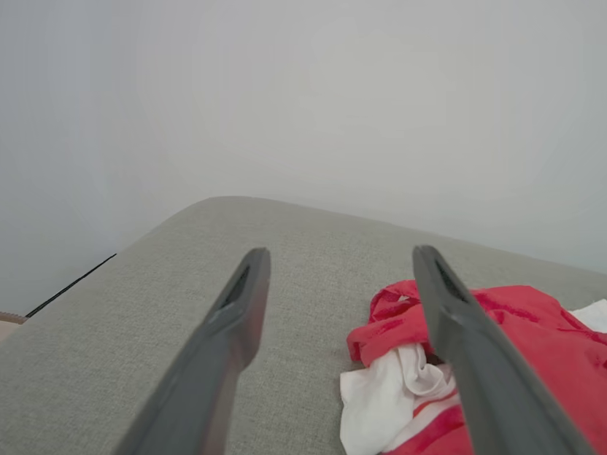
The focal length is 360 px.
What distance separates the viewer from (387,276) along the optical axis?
0.38m

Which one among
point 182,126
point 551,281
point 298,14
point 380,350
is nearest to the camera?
point 380,350

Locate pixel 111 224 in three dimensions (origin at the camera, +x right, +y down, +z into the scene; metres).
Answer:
(-0.417, -0.007, 0.825)

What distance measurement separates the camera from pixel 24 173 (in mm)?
642

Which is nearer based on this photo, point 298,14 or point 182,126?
point 298,14

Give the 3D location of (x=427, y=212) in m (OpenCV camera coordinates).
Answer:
(0.232, -0.028, 0.652)

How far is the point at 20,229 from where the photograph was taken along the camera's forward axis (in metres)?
0.68

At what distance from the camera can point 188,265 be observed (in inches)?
15.18

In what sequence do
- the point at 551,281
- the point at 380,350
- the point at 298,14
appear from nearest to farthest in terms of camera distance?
the point at 380,350, the point at 551,281, the point at 298,14

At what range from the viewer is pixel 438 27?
49.2 centimetres

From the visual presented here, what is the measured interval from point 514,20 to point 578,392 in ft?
1.66

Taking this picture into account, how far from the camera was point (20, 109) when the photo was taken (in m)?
0.60

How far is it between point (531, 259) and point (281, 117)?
444mm

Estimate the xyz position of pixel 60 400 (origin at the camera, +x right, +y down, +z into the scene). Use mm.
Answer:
(-160, 114, 255)

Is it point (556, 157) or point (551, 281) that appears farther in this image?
point (556, 157)

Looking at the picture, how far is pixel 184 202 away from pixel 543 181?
683 millimetres

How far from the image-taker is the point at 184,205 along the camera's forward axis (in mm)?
761

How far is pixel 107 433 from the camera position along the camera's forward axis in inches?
9.39

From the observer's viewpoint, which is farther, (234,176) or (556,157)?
(234,176)

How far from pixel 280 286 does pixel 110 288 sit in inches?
6.07

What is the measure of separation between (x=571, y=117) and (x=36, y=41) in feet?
2.82

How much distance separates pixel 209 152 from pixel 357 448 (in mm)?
578

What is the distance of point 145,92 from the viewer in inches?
25.57
